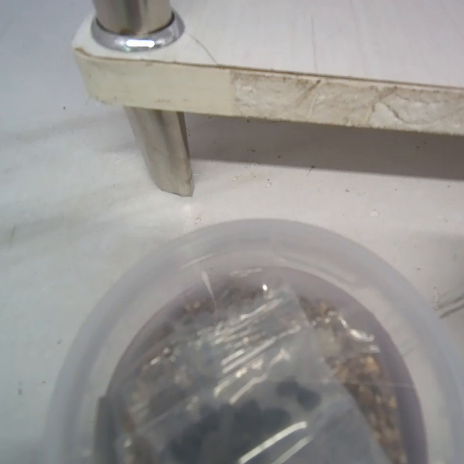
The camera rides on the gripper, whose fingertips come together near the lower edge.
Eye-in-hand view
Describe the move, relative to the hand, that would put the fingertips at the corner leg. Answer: 42 mm left, 78 mm up, 77 mm forward.
